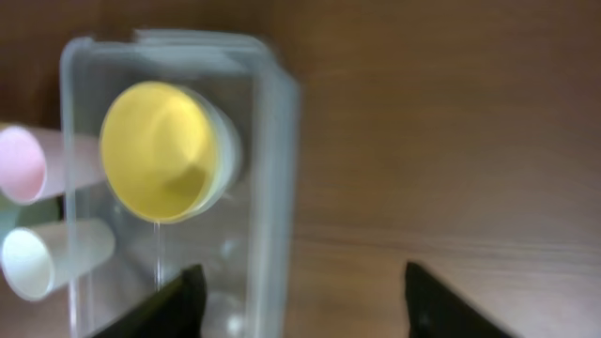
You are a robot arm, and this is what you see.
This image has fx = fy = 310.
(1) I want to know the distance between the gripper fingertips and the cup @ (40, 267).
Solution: 38.9 centimetres
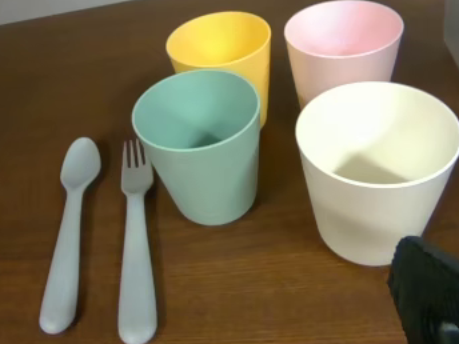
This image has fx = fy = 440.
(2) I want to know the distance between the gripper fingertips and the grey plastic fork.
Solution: 17.6 centimetres
